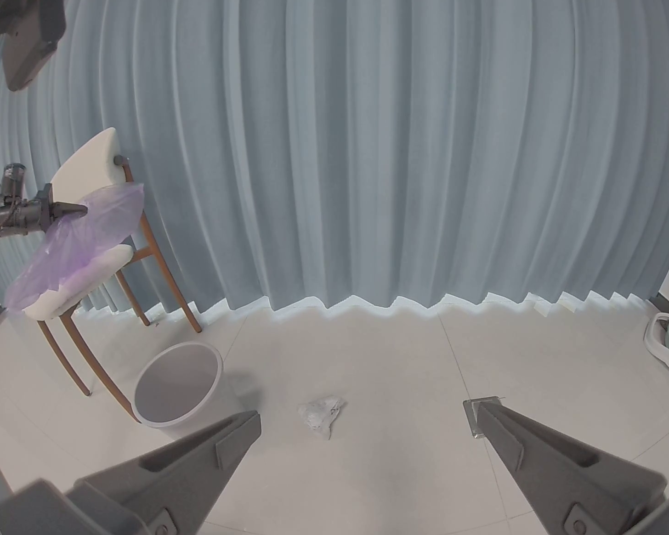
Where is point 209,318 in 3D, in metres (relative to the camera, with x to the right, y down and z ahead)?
(-0.558, 0.213, 0.991)

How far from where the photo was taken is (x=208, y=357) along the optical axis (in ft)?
1.731

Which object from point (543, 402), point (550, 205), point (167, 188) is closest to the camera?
point (543, 402)

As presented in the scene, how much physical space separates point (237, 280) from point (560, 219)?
1.229 metres

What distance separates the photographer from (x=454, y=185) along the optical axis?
64.1 cm

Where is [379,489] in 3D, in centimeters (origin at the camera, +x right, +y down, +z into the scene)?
(7.9, 47.2, 37.2)

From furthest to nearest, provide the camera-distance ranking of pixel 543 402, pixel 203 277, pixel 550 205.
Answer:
1. pixel 203 277
2. pixel 550 205
3. pixel 543 402

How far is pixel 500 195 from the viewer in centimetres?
63.7

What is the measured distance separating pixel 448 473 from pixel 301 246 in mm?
811

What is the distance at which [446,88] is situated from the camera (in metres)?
0.523

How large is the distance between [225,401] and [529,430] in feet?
1.816

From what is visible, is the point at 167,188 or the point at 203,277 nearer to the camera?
the point at 167,188

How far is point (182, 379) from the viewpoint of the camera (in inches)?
21.15

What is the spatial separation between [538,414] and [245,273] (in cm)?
109.2

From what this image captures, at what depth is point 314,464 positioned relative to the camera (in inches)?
17.56

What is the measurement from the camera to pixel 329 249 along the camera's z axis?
81.8 cm

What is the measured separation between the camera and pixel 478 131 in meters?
0.576

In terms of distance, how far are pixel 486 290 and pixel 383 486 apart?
76.3cm

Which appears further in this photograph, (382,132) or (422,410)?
(382,132)

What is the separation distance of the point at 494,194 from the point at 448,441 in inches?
28.73

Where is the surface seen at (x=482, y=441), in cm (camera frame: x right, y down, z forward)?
(34.2, 41.0, 40.3)

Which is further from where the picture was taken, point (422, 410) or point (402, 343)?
point (402, 343)

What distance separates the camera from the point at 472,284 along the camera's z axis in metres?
0.797
